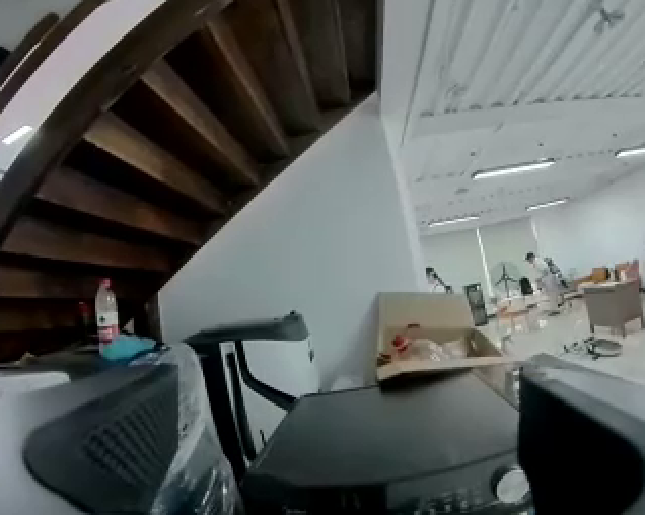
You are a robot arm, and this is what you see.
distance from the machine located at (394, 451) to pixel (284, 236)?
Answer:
Approx. 5.0 feet.
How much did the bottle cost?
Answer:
I can't tell the bottle's price from a photo.
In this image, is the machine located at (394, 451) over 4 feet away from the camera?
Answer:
No.
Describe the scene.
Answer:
A dark-topped machine with a round knob stands near a white wall, with an open cardboard box on top of it. The underside of a brown staircase rises on the left, with a bottle below it. On the right is a bright, open room with ceiling lights, furniture and someone in the background.
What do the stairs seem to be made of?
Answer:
Dark brown wood.
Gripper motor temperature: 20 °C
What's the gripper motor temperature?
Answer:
The gripper motor temperature is 20 °C.
